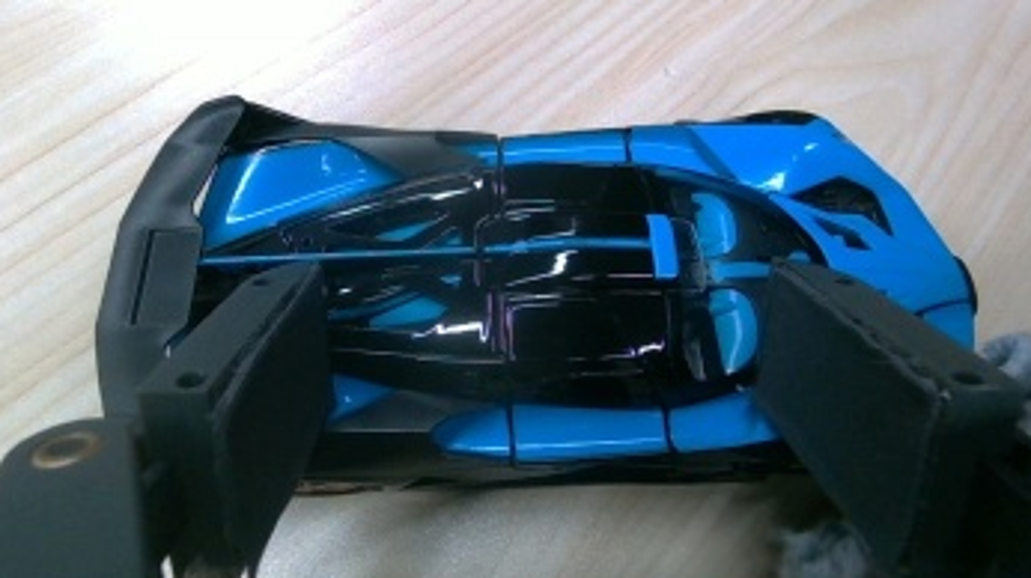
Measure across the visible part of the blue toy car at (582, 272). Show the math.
Real size ≈ 5.9 cm
Opposite edges: (580, 465), (584, 132)
Apparent size = √((584 - 580)² + (465 - 132)²) = 333 px
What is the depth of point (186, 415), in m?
0.062
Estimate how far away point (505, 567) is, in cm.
11.5
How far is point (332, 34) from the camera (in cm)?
17.4
